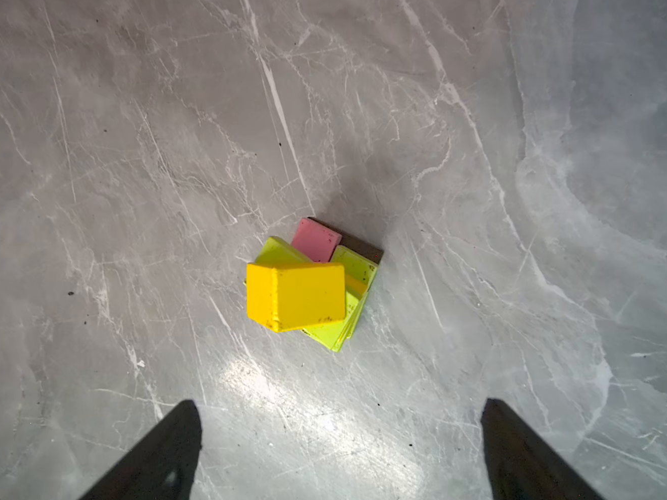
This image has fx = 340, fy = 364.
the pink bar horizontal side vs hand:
left
